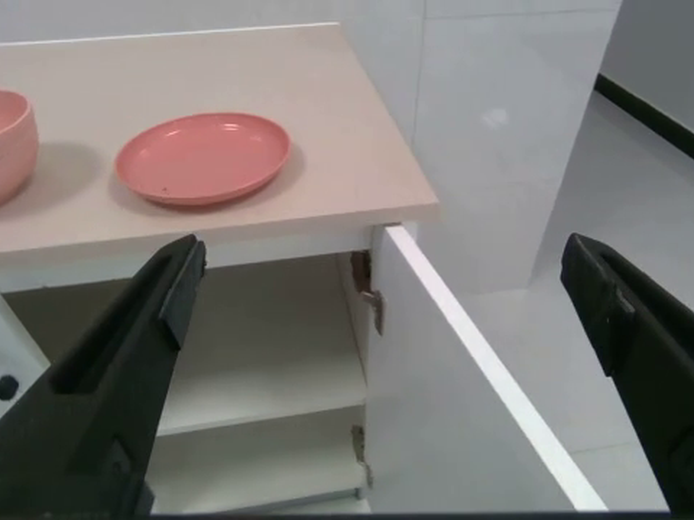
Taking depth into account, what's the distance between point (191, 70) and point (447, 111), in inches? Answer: 22.7 in
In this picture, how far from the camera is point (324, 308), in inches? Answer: 31.6 in
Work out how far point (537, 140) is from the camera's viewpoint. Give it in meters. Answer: 1.135 m
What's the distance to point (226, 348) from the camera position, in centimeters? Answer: 75.3 cm
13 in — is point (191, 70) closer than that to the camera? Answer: Nope
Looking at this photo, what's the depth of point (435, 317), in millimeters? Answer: 377 mm
